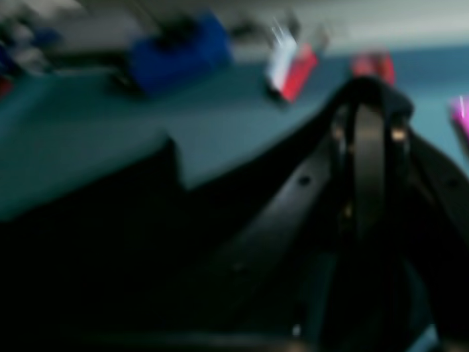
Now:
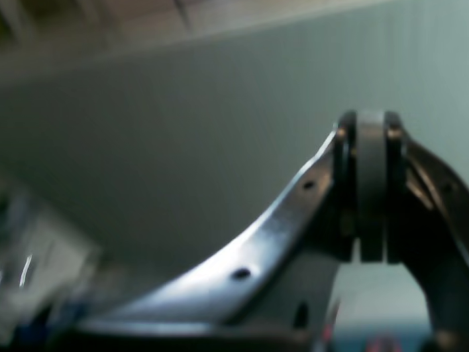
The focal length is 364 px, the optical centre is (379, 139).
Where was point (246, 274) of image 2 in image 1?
on the gripper
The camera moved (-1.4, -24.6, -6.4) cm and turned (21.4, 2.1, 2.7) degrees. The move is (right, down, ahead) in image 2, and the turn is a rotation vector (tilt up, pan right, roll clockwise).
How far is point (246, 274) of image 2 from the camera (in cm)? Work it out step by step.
Match in image 1: it moves with the camera, so can't triangulate
Depth: about 6.0 cm
